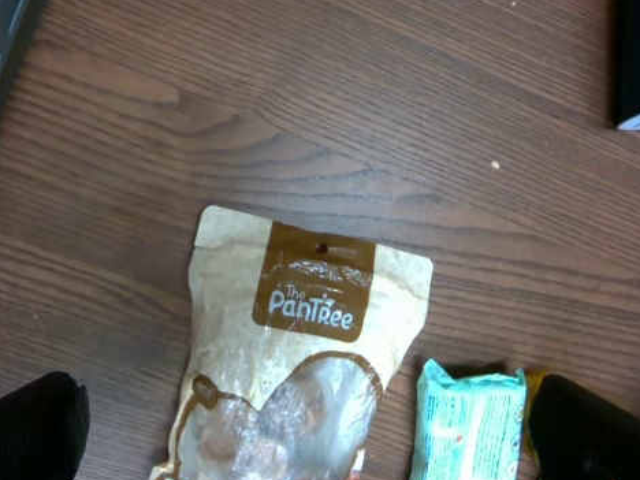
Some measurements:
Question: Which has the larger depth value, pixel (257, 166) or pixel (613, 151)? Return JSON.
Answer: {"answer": "pixel (613, 151)"}

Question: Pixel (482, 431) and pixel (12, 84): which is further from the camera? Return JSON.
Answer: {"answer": "pixel (482, 431)"}

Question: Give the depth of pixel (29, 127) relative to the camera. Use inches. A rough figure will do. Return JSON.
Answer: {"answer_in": 10}

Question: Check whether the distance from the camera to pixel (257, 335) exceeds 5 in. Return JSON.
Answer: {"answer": true}

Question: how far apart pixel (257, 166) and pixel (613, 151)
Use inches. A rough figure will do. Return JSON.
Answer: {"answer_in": 10}

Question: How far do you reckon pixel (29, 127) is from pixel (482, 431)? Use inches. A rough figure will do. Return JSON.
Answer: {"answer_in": 14}

